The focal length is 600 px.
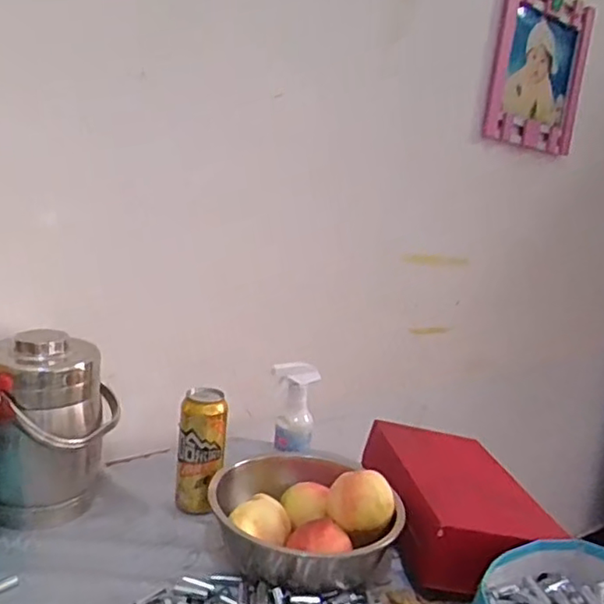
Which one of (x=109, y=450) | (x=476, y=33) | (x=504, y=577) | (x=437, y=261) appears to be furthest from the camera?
(x=437, y=261)

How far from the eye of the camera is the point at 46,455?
2.557ft

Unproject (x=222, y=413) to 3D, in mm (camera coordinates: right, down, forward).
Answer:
(-110, 154, 833)

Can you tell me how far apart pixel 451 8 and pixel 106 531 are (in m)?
1.219

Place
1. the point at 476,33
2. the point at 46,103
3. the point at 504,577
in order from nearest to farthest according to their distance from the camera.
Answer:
the point at 504,577
the point at 46,103
the point at 476,33

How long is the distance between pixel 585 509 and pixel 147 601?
6.649 feet

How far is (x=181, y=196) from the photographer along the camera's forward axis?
1.030 metres

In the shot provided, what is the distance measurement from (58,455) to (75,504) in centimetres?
7.7

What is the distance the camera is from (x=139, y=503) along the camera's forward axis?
863 mm

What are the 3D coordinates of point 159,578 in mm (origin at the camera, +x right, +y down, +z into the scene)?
(-167, 323, 703)

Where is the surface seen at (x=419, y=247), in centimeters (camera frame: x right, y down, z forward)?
(28.4, -13.2, 147.7)

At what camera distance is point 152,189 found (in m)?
0.988

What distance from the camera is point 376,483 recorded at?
0.756 m

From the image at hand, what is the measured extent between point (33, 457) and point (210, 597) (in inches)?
11.58

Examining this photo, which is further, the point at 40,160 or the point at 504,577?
the point at 40,160

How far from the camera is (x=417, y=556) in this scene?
742 mm

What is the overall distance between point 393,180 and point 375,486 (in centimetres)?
92.2

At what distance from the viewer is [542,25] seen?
1379mm

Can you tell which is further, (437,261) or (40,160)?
(437,261)

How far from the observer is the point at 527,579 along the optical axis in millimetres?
644

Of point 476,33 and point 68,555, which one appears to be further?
point 476,33

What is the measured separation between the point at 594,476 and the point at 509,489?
1599 mm

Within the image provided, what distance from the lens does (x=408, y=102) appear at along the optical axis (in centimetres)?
143.8
